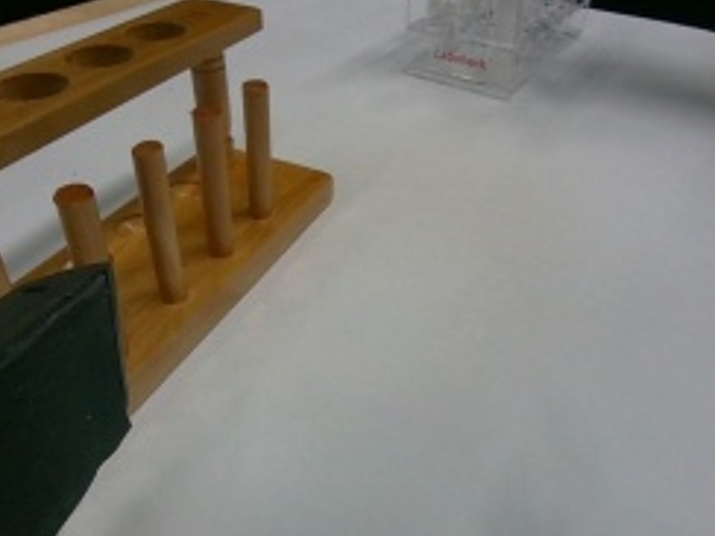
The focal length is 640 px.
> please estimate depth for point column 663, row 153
That's 35.9 centimetres.
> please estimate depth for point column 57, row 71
That's 20.0 centimetres.
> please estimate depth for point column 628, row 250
That's 28.2 centimetres.
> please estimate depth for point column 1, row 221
That's 28.4 centimetres.
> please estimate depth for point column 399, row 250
That's 27.7 centimetres.
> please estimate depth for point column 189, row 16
That's 25.0 centimetres.
